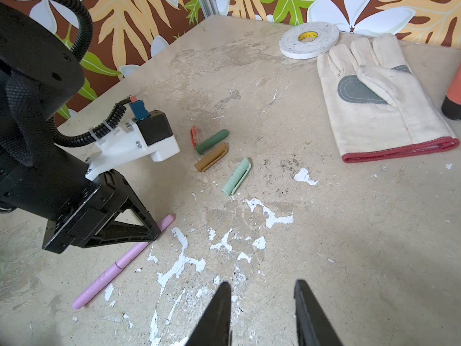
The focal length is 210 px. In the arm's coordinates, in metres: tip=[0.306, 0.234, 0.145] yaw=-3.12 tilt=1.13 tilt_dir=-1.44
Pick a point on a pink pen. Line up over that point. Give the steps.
Pink pen: pixel (117, 265)
Going straight down, the gripper lands at: (290, 321)
Error right in the image ≈ -0.207 m
Error up in the image ≈ 0.052 m
Image right, in the arm's axes = (cos(yaw), sin(yaw)) = (cos(-3.12), sin(-3.12)) = (-1.000, -0.022)
Image up, in the arm's axes = (-sin(yaw), cos(yaw)) = (0.022, -1.000)
Move = error right × image right + error up × image up = -0.207 × (-1.000, -0.022) + 0.052 × (0.022, -1.000) = (0.208, -0.047) m
New position = tip + move = (0.306, 0.234) + (0.208, -0.047) = (0.514, 0.187) m
Distance to move = √(0.208² + (-0.047)²) = 0.213 m
Already lined up (within 0.02 m)? 0.213 ≥ 0.02, so no
